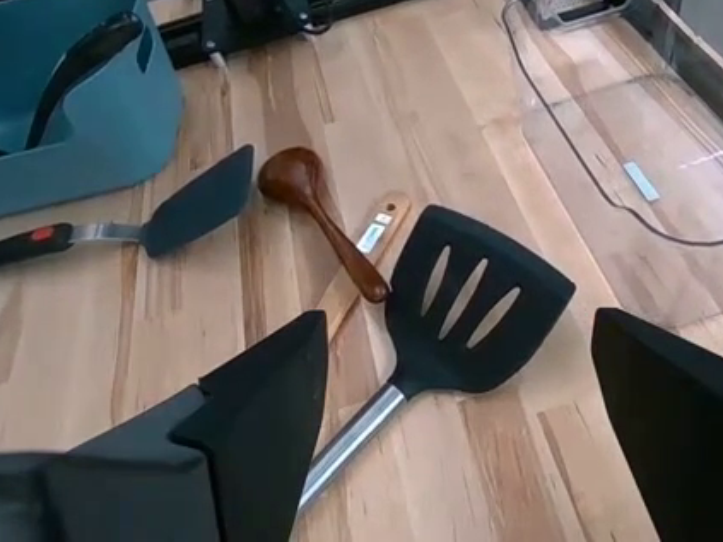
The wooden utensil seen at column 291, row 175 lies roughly thirty-nine centimetres from the fingertips.
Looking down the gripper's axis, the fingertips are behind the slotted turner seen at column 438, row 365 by twenty-one centimetres.
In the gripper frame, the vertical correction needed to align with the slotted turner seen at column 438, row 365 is fifteen centimetres down.
